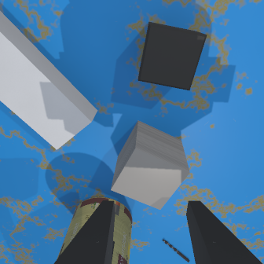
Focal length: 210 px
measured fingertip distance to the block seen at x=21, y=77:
5.1 inches
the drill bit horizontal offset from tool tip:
Right: 1.7 inches
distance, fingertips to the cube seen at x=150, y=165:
1.1 inches
